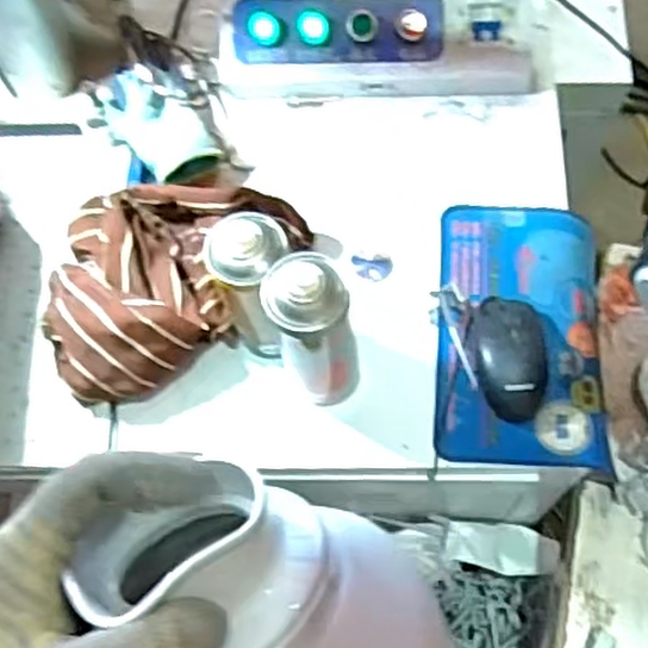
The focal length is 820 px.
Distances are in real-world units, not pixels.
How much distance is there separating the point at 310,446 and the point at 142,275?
0.746 ft

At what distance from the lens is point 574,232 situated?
82.0cm

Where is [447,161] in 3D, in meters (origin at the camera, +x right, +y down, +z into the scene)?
(0.130, -0.171, 0.871)

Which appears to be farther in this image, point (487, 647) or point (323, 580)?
point (487, 647)

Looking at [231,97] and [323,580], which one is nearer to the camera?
[323,580]

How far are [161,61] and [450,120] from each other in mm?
324

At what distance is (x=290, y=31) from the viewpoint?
0.88 m

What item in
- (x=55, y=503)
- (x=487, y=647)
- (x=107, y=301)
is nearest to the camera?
(x=55, y=503)

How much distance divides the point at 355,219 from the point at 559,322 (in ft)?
0.76

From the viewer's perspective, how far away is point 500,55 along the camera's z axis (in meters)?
0.87

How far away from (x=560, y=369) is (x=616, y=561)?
0.19m

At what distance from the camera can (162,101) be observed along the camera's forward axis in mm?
872

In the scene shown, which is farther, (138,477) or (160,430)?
(160,430)

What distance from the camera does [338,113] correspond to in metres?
0.91

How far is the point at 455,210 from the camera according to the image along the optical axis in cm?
83.5

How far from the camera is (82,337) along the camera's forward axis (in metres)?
0.75

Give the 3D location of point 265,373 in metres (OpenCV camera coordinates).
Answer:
(-0.057, 0.048, 0.798)

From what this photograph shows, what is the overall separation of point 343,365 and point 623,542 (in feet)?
1.07

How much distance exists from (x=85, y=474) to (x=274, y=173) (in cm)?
64.5

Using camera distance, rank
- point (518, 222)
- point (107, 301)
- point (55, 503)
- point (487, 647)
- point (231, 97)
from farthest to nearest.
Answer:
point (487, 647), point (231, 97), point (518, 222), point (107, 301), point (55, 503)

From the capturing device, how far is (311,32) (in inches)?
34.42

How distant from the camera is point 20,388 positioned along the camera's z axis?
80.7cm

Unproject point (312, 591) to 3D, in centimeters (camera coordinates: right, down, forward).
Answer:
(-0.4, 9.3, 28.4)
